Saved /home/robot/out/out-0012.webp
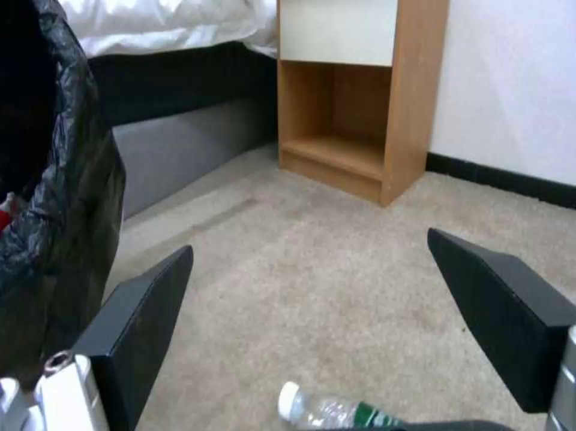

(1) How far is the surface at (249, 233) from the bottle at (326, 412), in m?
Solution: 0.429
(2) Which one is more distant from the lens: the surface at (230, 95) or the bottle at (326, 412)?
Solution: surface at (230, 95)
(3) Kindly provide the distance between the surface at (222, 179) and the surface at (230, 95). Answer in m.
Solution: 0.211
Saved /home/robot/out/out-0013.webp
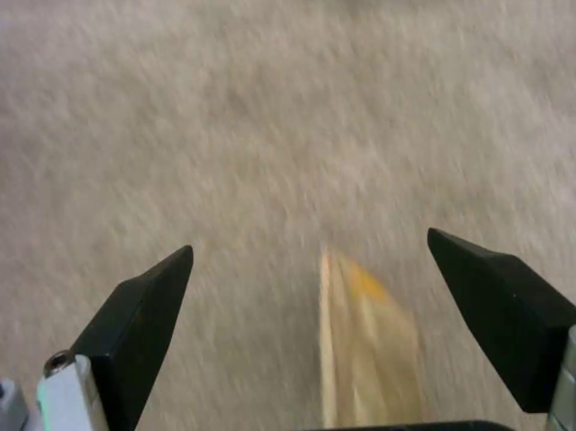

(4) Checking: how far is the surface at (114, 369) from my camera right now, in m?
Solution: 0.073
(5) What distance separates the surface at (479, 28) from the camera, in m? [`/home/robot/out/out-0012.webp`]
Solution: 0.824
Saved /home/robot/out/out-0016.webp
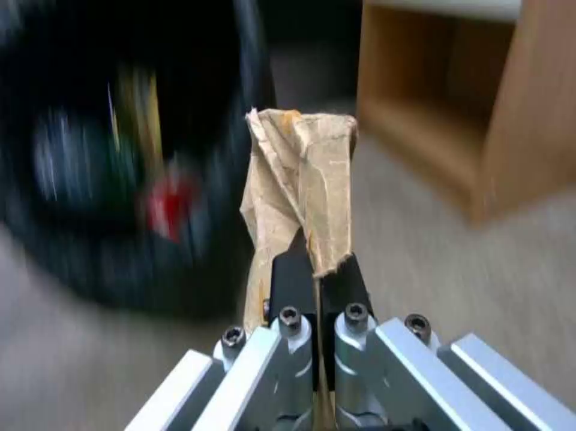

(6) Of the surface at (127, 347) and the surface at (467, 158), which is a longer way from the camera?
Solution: surface at (467, 158)
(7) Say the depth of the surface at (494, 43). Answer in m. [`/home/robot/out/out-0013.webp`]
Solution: 0.268
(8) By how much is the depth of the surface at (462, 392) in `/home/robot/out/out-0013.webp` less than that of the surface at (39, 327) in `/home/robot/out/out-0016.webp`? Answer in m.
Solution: 0.319
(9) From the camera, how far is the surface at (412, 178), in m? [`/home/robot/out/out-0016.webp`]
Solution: 0.717
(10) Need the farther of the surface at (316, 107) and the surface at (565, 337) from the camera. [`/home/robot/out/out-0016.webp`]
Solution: surface at (316, 107)
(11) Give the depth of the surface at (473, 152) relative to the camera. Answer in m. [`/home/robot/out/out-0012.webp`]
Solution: 0.906
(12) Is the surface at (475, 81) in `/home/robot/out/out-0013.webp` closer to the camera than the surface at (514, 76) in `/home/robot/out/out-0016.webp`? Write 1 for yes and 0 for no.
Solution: 1
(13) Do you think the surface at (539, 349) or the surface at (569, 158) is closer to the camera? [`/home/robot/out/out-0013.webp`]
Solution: surface at (539, 349)
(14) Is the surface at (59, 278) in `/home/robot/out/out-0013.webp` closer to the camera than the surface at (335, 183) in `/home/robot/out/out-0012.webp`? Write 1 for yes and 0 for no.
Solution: 1
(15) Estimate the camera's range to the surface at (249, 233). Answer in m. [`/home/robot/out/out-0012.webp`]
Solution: 0.712
